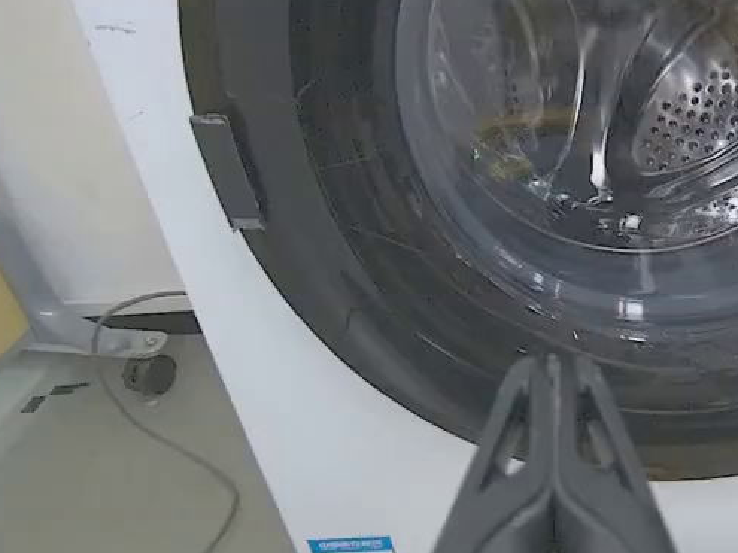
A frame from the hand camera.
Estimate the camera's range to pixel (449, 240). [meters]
0.444 meters
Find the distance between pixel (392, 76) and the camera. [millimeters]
403 millimeters
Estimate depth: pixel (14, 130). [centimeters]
108.9 centimeters
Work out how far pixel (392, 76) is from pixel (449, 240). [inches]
3.9 inches
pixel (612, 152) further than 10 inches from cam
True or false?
True
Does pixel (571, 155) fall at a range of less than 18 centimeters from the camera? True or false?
False
